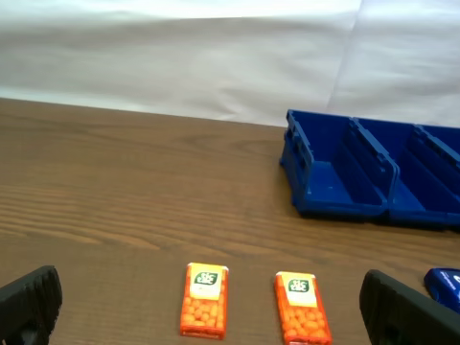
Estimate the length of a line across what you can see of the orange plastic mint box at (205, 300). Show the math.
True span ≈ 3.6 cm
Edges: (184, 298), (227, 303)
Apparent span = sqrt((227 - 184)^2 + (303 - 298)^2) = 43 px
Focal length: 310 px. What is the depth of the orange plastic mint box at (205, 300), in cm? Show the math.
Distance = focal length * true span / apparent span = 310 * 3.6 / 43 = 26.0 cm
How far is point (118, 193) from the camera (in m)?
0.392
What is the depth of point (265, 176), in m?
0.453
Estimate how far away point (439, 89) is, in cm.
54.5
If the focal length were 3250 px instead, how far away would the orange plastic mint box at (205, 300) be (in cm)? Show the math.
Distance = focal length * true span / apparent span = 3250 * 3.6 / 43 = 272.1 cm
